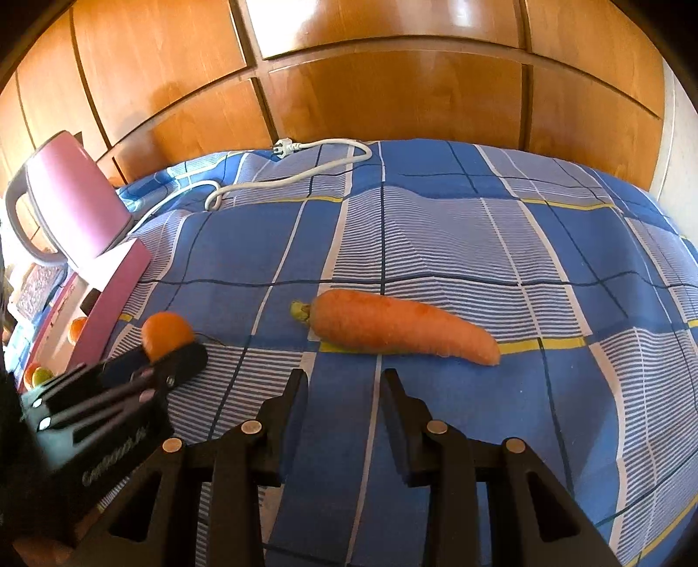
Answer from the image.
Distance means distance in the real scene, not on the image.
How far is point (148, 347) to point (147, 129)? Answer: ~471 millimeters
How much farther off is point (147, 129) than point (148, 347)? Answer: ~192 millimeters
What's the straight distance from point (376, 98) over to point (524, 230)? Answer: ~271 millimeters
